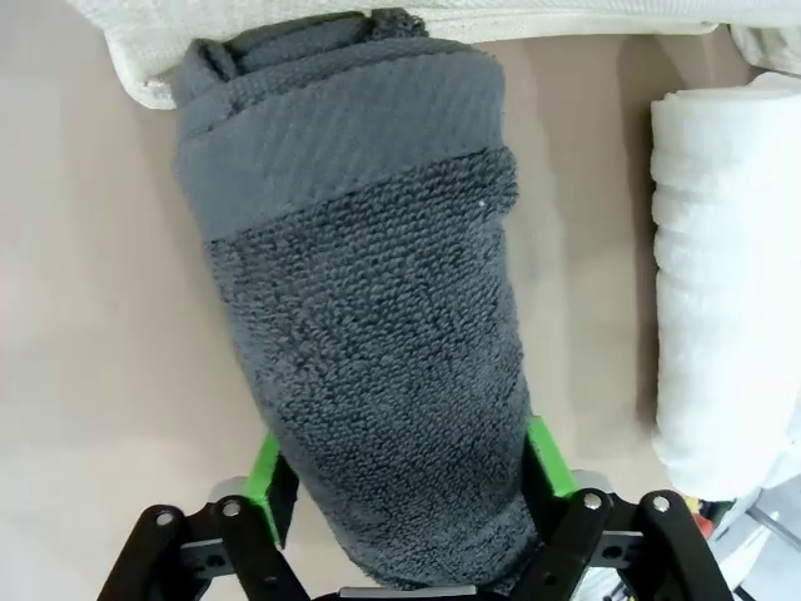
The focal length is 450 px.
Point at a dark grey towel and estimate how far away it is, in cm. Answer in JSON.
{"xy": [364, 302], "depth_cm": 8.5}
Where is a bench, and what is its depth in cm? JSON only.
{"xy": [88, 314], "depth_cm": 13.1}
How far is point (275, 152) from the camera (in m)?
0.07
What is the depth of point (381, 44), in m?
0.07
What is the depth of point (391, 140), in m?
0.08
